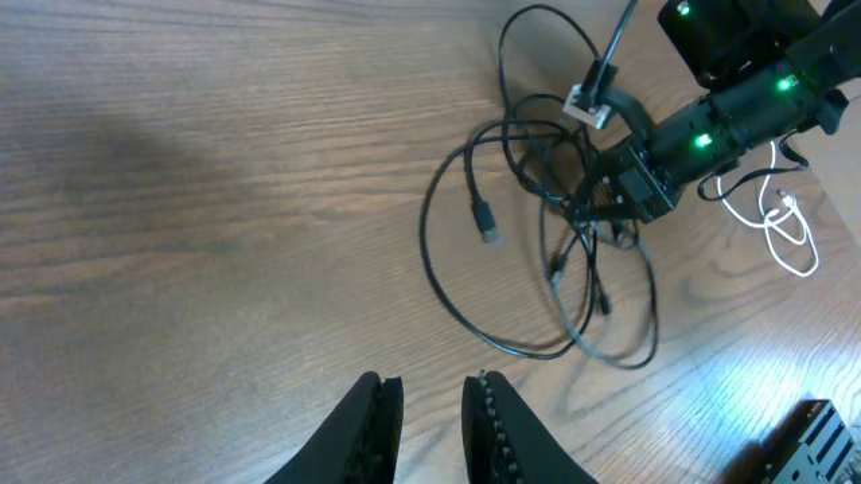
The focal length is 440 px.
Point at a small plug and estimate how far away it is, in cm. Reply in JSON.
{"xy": [486, 222], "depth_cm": 41.1}
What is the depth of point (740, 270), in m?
0.569
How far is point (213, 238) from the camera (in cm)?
31.0
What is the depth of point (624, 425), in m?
0.409
